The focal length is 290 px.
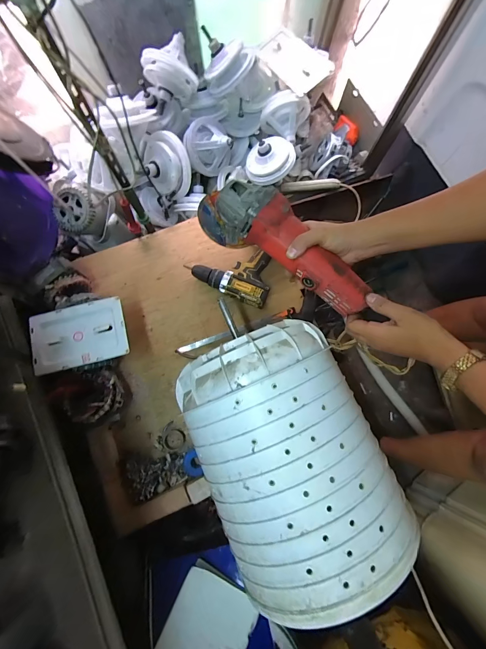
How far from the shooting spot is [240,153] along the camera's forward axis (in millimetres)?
938

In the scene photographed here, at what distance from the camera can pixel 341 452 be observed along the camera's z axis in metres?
0.409

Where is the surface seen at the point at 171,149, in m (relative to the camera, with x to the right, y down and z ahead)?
(-0.188, -0.461, 0.780)

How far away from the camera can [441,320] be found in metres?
0.769

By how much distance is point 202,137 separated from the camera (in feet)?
2.742

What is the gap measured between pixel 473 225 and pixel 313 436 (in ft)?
1.042

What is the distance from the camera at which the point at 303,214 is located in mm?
1047

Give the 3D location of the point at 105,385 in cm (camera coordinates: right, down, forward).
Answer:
(-29.6, 13.2, 63.4)

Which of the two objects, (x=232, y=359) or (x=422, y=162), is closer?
(x=232, y=359)

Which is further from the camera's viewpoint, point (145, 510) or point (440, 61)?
point (440, 61)

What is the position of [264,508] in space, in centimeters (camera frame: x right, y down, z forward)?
(2.9, 24.7, 39.5)

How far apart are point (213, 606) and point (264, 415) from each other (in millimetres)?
511

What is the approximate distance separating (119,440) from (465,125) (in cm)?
112.4

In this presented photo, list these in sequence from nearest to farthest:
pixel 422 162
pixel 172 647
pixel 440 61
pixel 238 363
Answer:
pixel 238 363, pixel 172 647, pixel 440 61, pixel 422 162

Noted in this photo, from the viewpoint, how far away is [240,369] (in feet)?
1.383

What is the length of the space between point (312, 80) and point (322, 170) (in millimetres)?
228

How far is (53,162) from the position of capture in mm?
596

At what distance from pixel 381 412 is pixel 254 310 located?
24.18 inches

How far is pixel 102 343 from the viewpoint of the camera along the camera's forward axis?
23.88 inches

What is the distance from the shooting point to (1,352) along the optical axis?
0.610 meters

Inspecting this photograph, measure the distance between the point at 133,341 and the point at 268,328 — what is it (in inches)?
16.01

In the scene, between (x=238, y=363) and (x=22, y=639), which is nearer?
(x=238, y=363)

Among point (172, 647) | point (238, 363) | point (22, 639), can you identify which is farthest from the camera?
point (172, 647)
